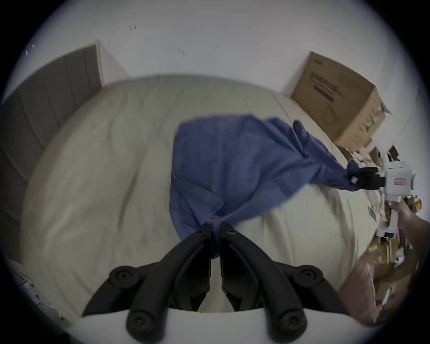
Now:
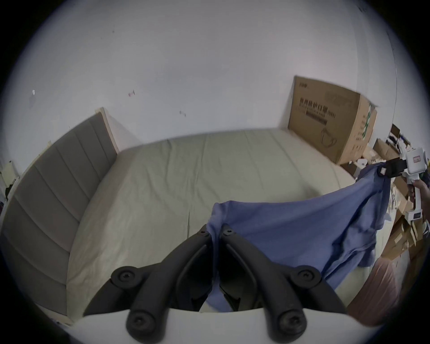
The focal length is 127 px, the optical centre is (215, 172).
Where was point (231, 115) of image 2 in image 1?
[234, 64]
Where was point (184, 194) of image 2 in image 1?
[159, 114]
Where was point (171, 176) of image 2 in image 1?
[150, 100]
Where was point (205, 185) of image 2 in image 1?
[187, 110]
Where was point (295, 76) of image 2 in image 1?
[311, 52]
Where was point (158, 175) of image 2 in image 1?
[136, 99]
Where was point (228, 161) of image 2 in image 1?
[220, 98]
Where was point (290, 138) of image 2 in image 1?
[292, 104]
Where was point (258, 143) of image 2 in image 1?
[257, 95]
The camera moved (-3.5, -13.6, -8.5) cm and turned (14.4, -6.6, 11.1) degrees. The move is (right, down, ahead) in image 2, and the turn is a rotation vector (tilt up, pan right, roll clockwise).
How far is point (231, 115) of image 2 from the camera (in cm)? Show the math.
Same point in image 1: (234, 64)
Lens distortion: too large to triangulate
Depth ≈ 88.9 cm
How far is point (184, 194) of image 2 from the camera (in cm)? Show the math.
Same point in image 1: (159, 114)
Lens distortion: too large to triangulate
Depth ≈ 47.8 cm
